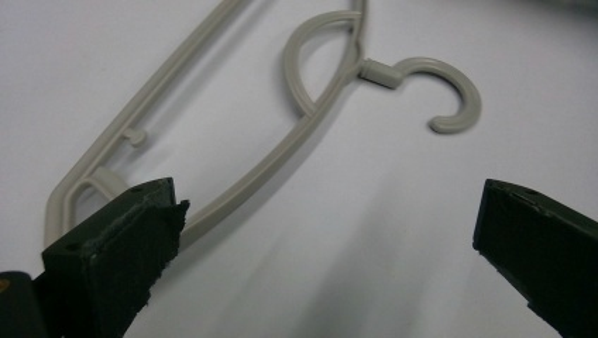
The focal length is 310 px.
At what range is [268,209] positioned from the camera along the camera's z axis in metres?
0.160

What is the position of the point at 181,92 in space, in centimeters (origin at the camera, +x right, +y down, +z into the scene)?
(-7.7, -5.0, 19.9)

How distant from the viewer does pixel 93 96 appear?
19.2 centimetres

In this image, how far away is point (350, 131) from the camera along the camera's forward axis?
193 mm

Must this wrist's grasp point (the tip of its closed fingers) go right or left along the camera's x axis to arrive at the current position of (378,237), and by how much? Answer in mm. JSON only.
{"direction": "right", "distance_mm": 31}

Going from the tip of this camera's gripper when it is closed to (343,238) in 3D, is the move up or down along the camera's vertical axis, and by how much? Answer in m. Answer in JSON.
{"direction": "down", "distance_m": 0.028}

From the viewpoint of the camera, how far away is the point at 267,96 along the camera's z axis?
203 mm

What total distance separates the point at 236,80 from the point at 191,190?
0.285 feet

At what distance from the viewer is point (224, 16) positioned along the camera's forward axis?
242 millimetres

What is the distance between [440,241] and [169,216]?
0.134 meters

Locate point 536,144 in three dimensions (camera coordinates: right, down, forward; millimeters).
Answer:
(156, -16, 199)

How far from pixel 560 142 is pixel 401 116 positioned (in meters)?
0.107

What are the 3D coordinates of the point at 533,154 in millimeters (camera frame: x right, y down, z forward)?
(151, -10, 195)

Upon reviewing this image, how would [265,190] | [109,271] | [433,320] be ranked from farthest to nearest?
[265,190] → [433,320] → [109,271]

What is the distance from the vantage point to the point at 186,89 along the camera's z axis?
201 mm

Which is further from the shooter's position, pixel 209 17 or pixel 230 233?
pixel 209 17

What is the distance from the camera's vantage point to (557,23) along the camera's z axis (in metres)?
0.282

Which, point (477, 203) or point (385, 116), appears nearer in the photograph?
point (477, 203)

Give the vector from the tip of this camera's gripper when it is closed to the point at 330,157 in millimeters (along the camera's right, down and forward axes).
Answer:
(9, -15, 67)

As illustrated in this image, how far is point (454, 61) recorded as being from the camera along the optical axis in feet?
0.788

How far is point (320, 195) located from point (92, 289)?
122 mm

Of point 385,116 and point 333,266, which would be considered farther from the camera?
point 385,116

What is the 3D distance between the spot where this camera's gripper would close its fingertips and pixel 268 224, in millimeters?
53

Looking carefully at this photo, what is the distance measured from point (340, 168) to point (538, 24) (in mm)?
257

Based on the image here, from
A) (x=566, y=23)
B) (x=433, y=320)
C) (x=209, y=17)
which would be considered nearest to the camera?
(x=433, y=320)

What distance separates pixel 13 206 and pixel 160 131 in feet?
0.255

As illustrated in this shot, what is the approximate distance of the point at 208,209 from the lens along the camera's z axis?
0.515ft
